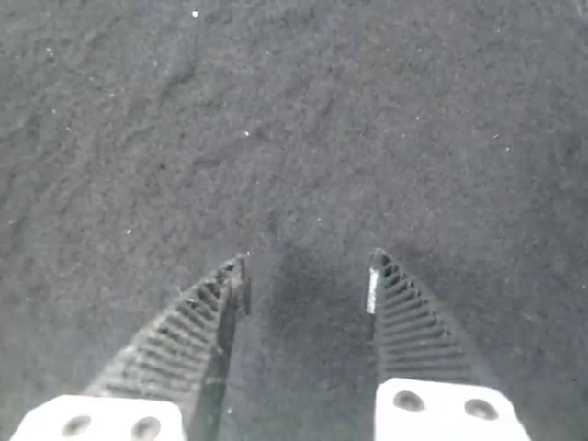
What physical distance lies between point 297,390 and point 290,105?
9.5 centimetres

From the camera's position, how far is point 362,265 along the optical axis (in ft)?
0.457

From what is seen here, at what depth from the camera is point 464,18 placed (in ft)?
0.479

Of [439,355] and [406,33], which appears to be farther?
[406,33]

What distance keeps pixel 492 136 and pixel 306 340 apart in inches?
3.67

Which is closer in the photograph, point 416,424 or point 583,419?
point 416,424

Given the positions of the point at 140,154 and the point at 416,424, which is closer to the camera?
the point at 416,424

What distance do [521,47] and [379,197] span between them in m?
0.072

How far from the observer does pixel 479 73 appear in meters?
0.144

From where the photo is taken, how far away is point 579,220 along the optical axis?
14.0 centimetres

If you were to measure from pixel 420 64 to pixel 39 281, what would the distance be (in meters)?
0.149

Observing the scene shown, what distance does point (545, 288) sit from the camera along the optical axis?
13.8 centimetres

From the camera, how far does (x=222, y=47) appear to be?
5.74 inches

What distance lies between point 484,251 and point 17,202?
158mm

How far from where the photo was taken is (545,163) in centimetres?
14.1

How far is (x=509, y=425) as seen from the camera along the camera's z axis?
0.072 metres

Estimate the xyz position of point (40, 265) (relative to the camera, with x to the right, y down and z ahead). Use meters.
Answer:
(-0.083, 0.017, 0.140)

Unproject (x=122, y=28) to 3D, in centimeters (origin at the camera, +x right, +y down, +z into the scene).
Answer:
(-5.8, -6.5, 14.6)

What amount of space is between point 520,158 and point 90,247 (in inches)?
5.82

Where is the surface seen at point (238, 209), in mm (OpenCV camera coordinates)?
(-17, -1, 141)

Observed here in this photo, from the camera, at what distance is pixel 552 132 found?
14.2 centimetres
